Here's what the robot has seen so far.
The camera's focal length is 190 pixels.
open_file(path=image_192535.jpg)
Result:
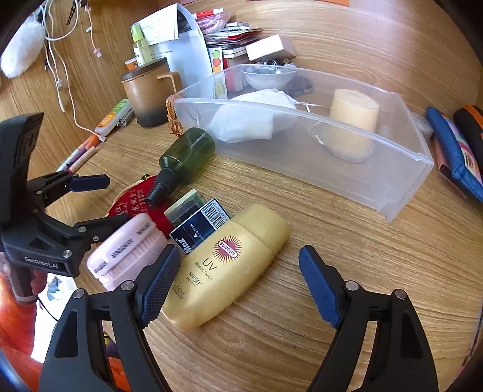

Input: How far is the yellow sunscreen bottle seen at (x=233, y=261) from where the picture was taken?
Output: 4 inches.
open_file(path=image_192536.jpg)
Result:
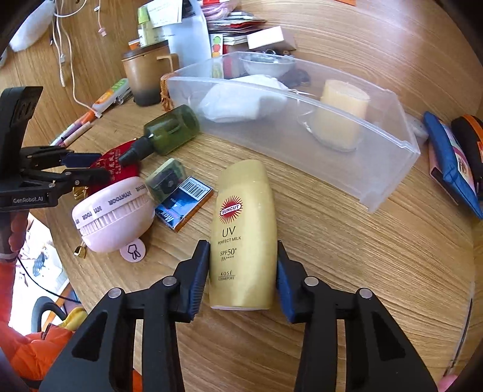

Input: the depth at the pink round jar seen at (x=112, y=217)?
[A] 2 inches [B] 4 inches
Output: [B] 4 inches
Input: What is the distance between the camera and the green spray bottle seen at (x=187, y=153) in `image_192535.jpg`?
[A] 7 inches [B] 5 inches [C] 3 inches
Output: [A] 7 inches
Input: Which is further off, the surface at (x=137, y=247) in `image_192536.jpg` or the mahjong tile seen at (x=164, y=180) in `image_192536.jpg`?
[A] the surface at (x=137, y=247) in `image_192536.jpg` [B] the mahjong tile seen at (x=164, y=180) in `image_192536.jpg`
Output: [B] the mahjong tile seen at (x=164, y=180) in `image_192536.jpg`
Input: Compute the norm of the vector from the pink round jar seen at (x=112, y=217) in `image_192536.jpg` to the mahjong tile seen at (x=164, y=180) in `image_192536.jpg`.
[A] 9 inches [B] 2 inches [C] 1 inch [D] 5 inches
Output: [B] 2 inches
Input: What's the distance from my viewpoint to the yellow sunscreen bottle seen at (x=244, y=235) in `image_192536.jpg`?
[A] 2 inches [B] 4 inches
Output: [B] 4 inches
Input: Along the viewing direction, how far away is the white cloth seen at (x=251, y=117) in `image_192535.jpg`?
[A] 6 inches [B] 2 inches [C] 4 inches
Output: [A] 6 inches
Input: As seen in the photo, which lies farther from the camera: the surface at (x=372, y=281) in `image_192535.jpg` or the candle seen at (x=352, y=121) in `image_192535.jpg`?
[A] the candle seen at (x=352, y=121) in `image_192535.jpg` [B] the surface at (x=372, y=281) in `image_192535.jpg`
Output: [A] the candle seen at (x=352, y=121) in `image_192535.jpg`
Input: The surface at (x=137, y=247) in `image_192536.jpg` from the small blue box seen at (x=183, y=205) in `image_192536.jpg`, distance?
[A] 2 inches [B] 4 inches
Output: [A] 2 inches
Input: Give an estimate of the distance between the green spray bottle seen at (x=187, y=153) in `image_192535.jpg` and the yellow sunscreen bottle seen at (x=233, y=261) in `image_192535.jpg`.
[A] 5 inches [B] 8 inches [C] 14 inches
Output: [A] 5 inches
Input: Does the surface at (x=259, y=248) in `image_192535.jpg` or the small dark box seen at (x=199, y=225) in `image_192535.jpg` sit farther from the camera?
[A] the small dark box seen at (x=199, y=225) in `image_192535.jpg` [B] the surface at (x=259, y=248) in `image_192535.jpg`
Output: [A] the small dark box seen at (x=199, y=225) in `image_192535.jpg`
